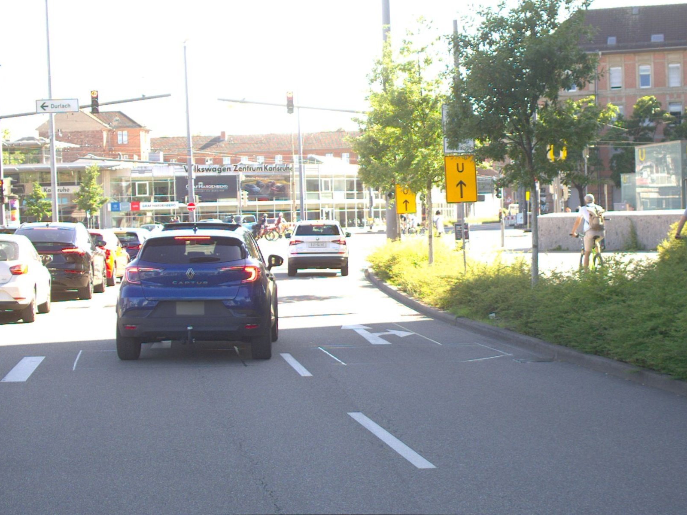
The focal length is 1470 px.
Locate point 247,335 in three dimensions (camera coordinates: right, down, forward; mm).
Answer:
(-1061, 857, 16298)

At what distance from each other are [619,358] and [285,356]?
405 cm

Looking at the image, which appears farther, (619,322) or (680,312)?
(619,322)

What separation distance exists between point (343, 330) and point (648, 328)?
763 centimetres

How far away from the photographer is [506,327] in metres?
20.5

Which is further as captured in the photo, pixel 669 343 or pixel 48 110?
pixel 48 110

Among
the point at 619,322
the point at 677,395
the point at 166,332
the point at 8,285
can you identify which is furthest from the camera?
the point at 8,285

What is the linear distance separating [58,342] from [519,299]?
714 cm

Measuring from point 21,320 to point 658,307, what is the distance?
1279cm

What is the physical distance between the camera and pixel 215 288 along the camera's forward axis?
16.3m

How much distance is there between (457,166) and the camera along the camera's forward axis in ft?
89.5

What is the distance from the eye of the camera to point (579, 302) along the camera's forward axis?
676 inches

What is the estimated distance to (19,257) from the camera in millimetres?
23564

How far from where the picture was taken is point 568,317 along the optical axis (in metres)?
17.4

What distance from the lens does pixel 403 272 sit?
3555 cm

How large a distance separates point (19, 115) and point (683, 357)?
136ft

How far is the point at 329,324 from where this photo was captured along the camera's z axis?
23196mm

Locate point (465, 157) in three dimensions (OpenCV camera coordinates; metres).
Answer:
(2.30, -1.87, 27.68)

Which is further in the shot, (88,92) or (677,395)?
(88,92)

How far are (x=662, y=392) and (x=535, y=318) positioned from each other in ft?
20.2

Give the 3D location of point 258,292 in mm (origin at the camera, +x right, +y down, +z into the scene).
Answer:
(-949, 383, 16359)

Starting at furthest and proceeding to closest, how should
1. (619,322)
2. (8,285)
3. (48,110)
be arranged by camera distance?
(48,110) → (8,285) → (619,322)

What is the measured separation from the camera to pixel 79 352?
17915 mm
